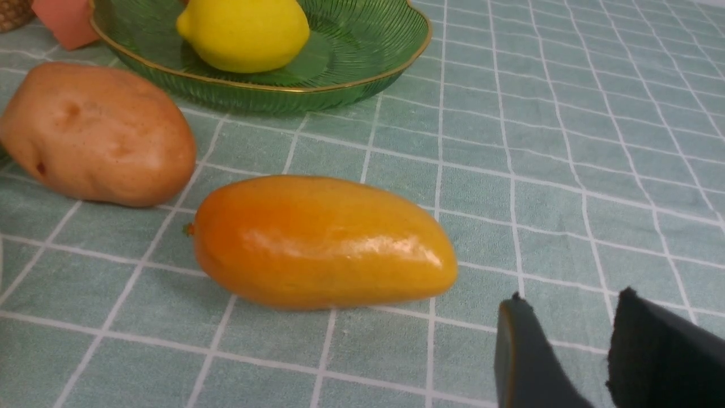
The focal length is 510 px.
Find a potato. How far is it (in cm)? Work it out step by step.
Location: (97, 135)
Opposite edges: (88, 200), (108, 67)
Size in the image = sqrt((108 - 88)**2 + (200 - 67)**2) = 134 px
Real size ~ 6.6 cm
Depth = focal length * real size / size in the image = 510 * 6.6 / 134 = 25.1 cm
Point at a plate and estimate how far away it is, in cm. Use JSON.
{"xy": [371, 34], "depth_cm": 44.7}
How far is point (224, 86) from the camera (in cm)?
31.0
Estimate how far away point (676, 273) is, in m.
0.300
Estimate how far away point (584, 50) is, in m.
0.504
